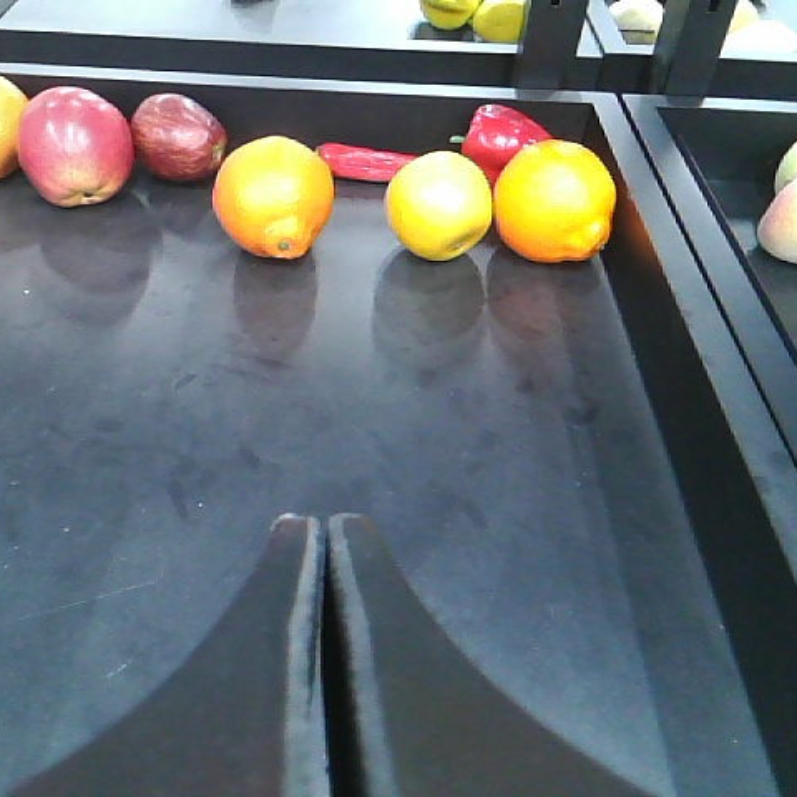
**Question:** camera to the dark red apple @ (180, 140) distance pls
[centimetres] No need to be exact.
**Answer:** Estimated at 71 centimetres.

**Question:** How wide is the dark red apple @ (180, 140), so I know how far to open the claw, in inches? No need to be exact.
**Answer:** I'd put it at 3 inches.

